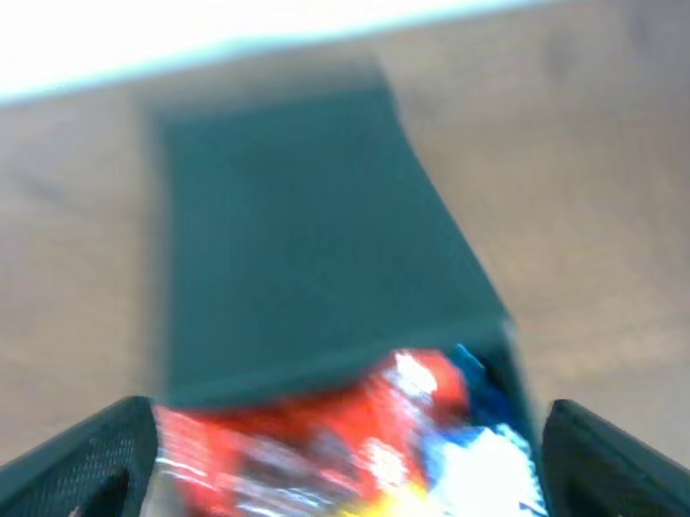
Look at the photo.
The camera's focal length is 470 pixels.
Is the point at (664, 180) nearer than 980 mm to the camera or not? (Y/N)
Y
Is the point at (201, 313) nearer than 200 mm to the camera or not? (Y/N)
N
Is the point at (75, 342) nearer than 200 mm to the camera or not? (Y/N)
N
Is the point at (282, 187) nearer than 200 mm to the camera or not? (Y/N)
N
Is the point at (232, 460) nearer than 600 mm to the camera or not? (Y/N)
Y
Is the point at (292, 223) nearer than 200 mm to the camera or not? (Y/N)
N
